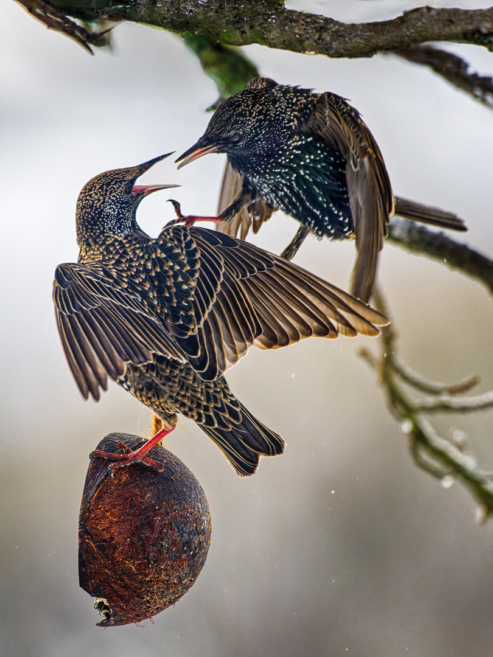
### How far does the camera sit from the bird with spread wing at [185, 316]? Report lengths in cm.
~46.2 cm

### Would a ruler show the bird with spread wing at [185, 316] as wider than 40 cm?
Nope

